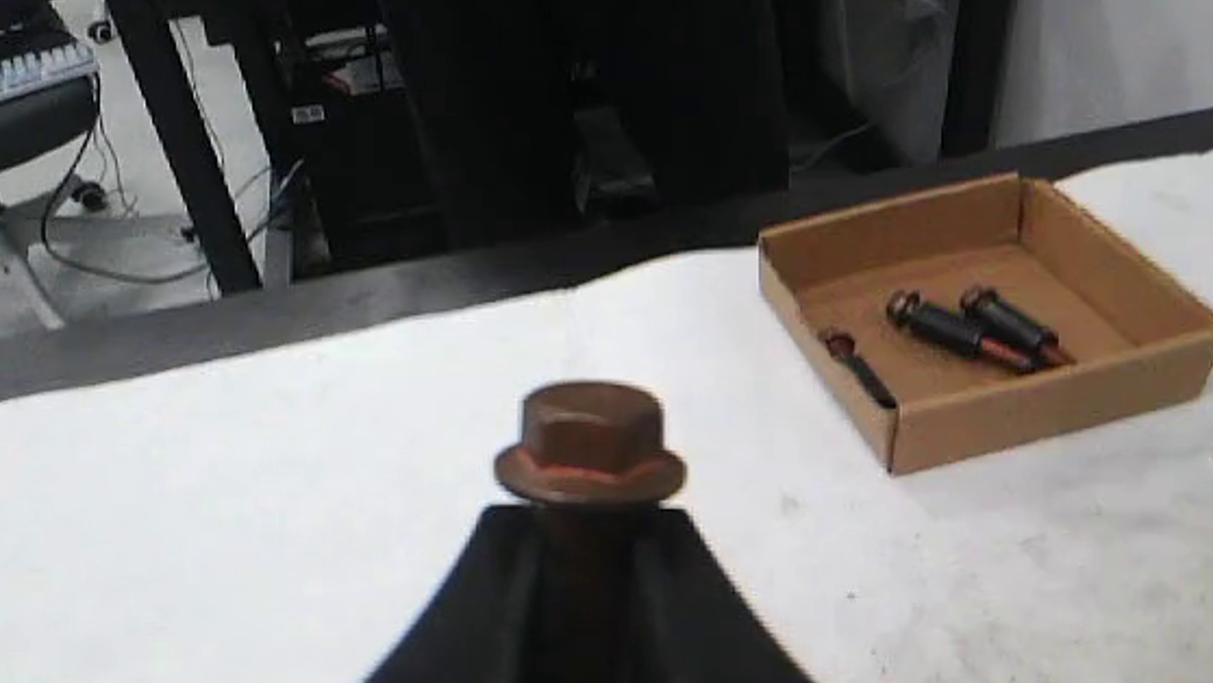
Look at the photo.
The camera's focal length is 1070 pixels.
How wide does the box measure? Around 16.8 centimeters
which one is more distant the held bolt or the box The box
